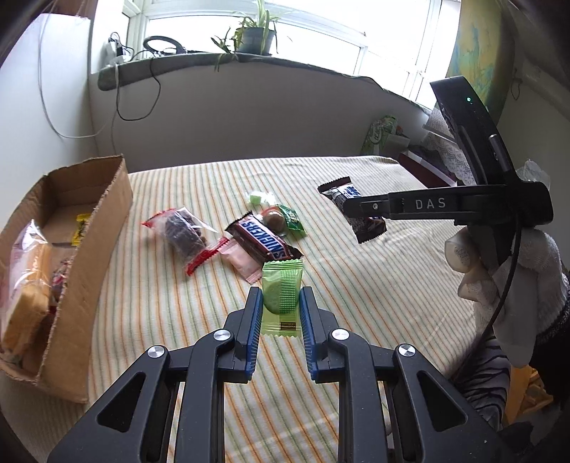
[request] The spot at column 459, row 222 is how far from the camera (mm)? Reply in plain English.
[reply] The camera sees the spot at column 459, row 222 at a depth of 96 millimeters.
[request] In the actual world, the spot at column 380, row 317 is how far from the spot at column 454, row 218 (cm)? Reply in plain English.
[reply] The straight-line distance between the spot at column 380, row 317 and the spot at column 454, row 218 is 12.3 centimeters.
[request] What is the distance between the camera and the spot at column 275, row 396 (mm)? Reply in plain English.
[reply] The distance from the camera to the spot at column 275, row 396 is 125 millimeters.
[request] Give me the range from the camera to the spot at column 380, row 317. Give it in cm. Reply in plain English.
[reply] Seen from the camera, the spot at column 380, row 317 lies at a depth of 18.4 centimeters.
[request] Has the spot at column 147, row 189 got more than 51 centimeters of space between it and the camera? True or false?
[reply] false
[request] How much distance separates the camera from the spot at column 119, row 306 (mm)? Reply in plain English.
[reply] From where the picture was taken, the spot at column 119, row 306 is about 146 millimeters away.
